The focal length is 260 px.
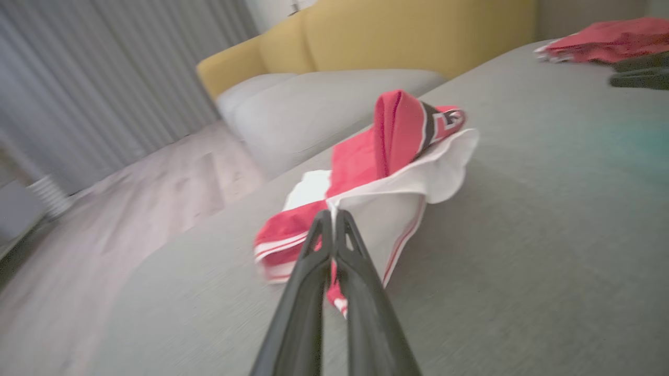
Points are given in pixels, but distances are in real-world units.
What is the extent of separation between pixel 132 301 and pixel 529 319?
0.44m

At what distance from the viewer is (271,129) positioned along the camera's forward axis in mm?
822

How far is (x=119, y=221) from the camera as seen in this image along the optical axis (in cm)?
163.3

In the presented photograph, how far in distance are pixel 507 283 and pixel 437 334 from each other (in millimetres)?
66

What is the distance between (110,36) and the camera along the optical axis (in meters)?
2.55

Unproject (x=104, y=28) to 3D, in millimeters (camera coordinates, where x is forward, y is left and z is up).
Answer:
(2503, 2399, 1775)

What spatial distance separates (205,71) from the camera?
2407mm

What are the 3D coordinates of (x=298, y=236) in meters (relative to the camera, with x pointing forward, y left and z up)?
(0.258, 0.036, -0.038)

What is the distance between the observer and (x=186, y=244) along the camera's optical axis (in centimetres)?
38.6

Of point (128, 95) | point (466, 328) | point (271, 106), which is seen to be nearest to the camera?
point (466, 328)

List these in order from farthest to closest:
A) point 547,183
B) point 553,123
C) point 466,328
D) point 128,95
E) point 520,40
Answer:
point 128,95 > point 520,40 > point 553,123 > point 547,183 > point 466,328

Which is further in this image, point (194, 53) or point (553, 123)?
point (194, 53)

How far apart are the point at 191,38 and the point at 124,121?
124.2 cm

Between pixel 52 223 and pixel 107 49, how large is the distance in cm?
186.9

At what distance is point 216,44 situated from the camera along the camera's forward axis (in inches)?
119.14

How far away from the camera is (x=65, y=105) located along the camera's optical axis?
2.59 metres

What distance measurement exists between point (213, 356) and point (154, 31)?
3.70 meters

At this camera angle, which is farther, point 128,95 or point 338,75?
point 128,95

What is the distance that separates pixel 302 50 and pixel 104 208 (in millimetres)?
1990

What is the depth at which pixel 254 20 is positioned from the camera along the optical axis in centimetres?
310.3

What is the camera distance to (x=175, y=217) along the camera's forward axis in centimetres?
138.9

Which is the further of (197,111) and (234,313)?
(197,111)

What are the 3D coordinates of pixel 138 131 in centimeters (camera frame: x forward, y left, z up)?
(299.4, 235.8, 81.4)
